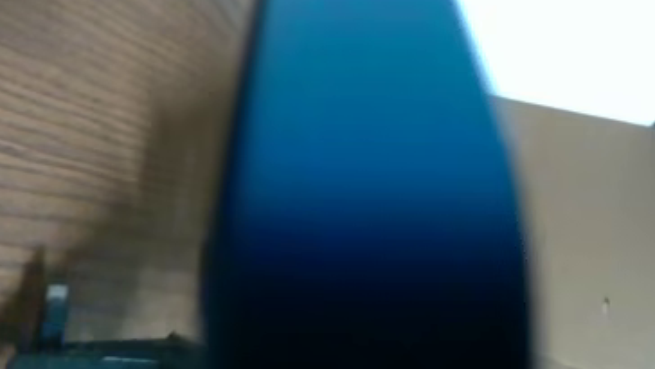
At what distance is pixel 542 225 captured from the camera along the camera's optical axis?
3.162 feet

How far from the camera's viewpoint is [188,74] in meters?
0.360

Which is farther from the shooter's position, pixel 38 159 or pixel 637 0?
pixel 637 0

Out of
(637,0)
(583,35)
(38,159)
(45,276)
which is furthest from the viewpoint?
(583,35)

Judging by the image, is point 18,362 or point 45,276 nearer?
point 18,362

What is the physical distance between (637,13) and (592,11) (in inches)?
1.65

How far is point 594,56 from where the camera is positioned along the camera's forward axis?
0.733 meters

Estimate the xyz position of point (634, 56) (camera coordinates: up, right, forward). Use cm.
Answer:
(15.6, 37.4, 70.8)

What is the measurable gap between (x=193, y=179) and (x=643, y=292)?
0.784 m

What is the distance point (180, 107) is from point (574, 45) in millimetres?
537

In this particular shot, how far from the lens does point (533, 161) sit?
0.986 meters

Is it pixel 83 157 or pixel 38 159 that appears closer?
pixel 38 159

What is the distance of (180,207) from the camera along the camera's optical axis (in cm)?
39.2

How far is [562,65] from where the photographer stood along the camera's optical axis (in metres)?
0.798

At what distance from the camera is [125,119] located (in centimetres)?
31.8

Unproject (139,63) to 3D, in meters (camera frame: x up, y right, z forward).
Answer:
(0.065, -0.102, 0.317)

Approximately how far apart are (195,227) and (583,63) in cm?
59.4

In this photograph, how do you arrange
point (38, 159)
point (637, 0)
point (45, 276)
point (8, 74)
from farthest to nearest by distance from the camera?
1. point (637, 0)
2. point (45, 276)
3. point (38, 159)
4. point (8, 74)

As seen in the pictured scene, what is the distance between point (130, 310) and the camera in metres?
0.366

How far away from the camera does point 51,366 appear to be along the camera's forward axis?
0.260 metres

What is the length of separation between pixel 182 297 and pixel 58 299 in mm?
134

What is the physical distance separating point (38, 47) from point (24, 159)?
0.165 feet

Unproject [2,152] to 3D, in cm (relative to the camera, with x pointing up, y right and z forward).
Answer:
(1.4, -14.0, 25.0)
